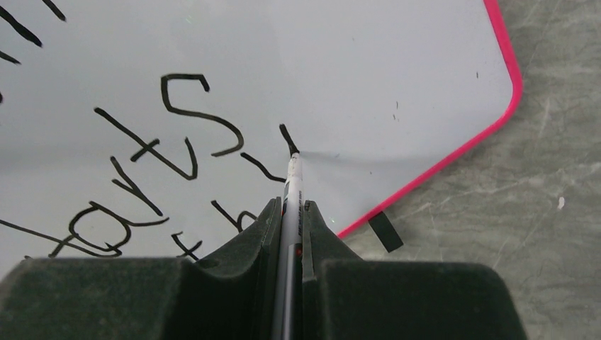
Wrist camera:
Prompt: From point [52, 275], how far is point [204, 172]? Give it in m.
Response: 0.158 metres

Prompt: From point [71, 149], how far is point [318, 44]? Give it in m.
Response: 0.146 metres

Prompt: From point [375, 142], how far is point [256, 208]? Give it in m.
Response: 0.089 metres

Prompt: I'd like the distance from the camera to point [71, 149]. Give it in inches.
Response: 6.6 inches

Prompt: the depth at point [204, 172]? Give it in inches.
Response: 7.4 inches

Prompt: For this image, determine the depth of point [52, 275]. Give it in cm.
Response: 3.4 centimetres

